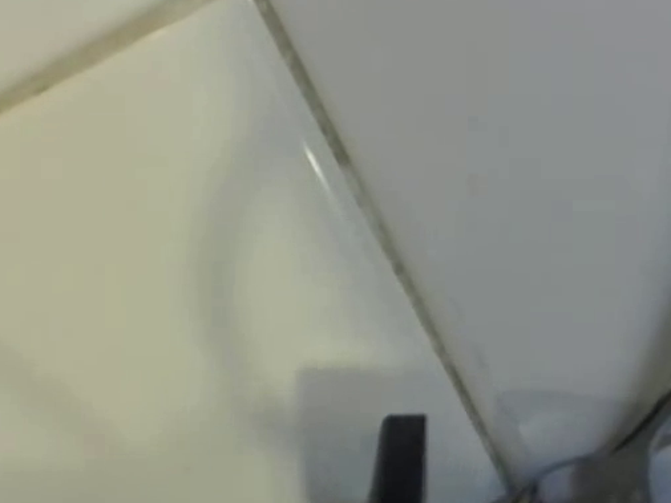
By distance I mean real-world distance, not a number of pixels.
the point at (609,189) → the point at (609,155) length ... 0.6 centimetres.
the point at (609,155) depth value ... 16.5 centimetres.
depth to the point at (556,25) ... 16.2 centimetres.
